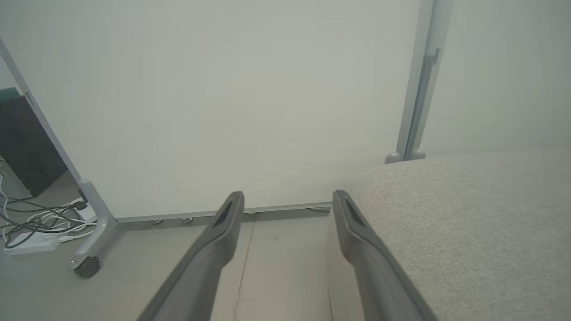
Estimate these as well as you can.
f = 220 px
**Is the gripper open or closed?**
It is open

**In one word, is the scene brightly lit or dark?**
Bright

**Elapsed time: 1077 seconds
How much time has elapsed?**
The elapsed time is 1077 seconds.

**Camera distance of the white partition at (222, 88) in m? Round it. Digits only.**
0.54

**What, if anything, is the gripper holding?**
The gripper is not holding anything.

